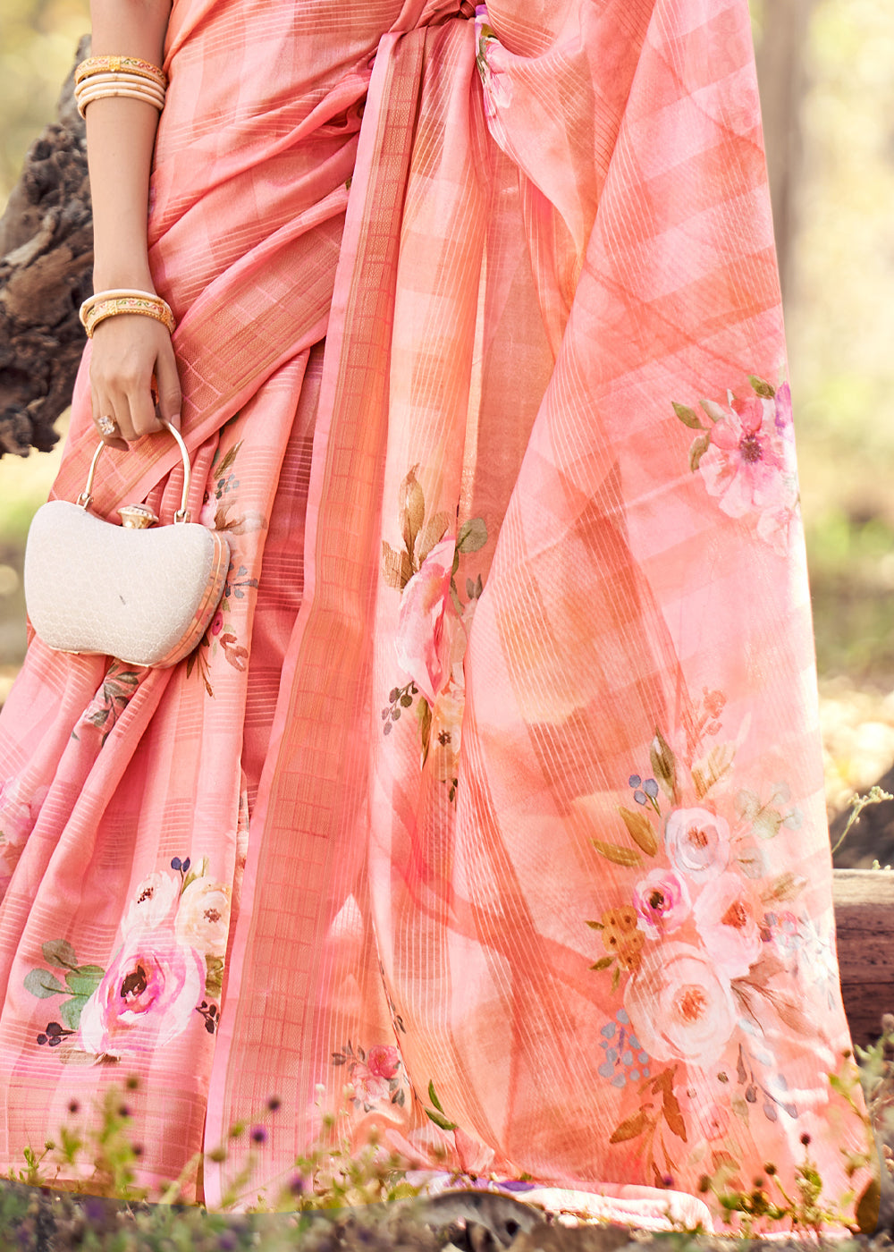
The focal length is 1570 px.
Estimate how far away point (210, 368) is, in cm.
130.6
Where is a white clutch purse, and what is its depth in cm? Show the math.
Pixel: (122, 578)
Edge pixels: (24, 570), (222, 590)
Apparent size = √((222 − 24)² + (590 − 570)²) = 199 px
Real size ≈ 16.0 cm
Depth = focal length × real size / apparent size = 1570 × 16.0 / 199 = 126.2 cm
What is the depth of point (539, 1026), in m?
1.142
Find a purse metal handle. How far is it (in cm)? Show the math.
Pixel: (185, 475)
Edge pixels: (87, 479), (191, 469)
Apparent size = √((191 − 87)² + (479 − 469)²) = 104 px
Real size ≈ 8.9 cm
Depth = focal length × real size / apparent size = 1570 × 8.9 / 104 = 134.4 cm
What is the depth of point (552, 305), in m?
1.281
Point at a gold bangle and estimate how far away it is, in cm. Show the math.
Pixel: (128, 307)
Edge pixels: (83, 316), (169, 308)
Apparent size = √((169 − 83)² + (316 − 308)²) = 86 px
Real size ≈ 7.2 cm
Depth = focal length × real size / apparent size = 1570 × 7.2 / 86 = 131.4 cm
